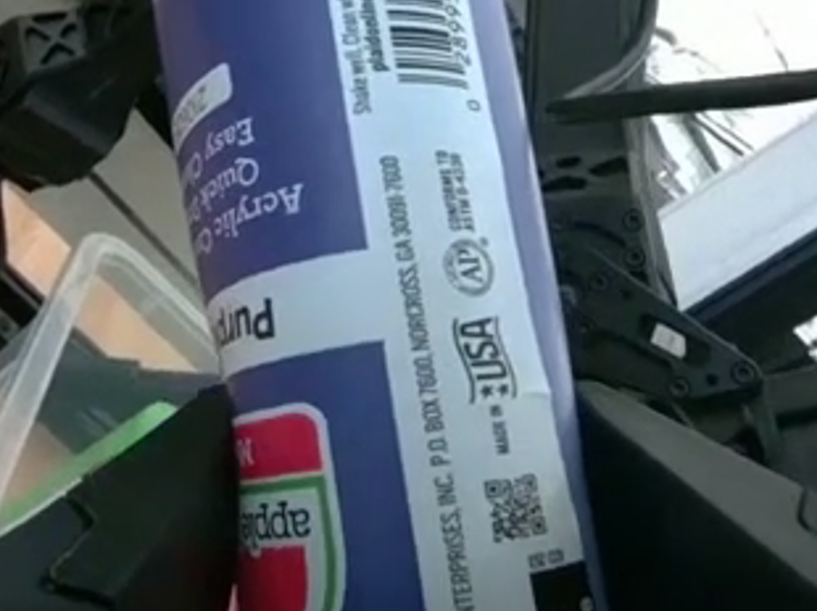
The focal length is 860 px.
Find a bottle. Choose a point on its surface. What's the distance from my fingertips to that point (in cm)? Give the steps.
Where the fingertips would meet: at (410, 418), depth ≈ 11.0 cm
Bottle: at (365, 183), depth ≈ 8.8 cm
Forward = object depth - fingertip depth = 8.8 - 11.0 = -2.2 cm
Right of the fingertips ≈ -0.7 cm
Down from the fingertips ≈ -2.8 cm
Total distance = √(forward² + right² + down²) = √((-2.2)² + (-0.7)² + (-2.8)²) = 3.6 cm
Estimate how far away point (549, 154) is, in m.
0.267
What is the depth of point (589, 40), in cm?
28.0
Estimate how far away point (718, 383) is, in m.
0.223
